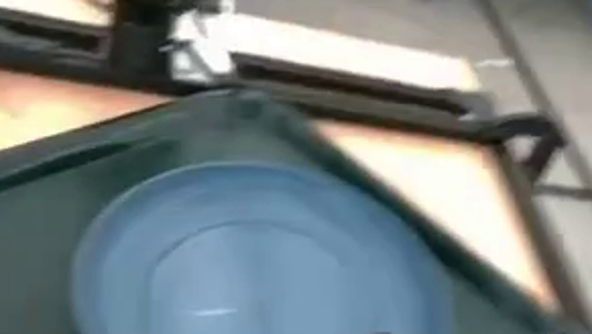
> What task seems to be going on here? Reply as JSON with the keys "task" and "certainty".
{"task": "handling dishware on or near a tray, though the exact action is not clear", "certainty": "low"}
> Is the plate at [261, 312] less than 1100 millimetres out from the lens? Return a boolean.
True
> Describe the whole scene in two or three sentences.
A round blue dish sits on a dark green surface that looks like a tray with raised edges. Behind it are dark frames around bright, glowing panels, and grey tiles show at the upper right. The picture is somewhat blurry.
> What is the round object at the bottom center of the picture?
A blue plate or shallow bowl
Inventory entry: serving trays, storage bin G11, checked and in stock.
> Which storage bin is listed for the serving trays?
The serving trays are listed in storage bin G11.
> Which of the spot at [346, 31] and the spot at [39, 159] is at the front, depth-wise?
spot at [39, 159]
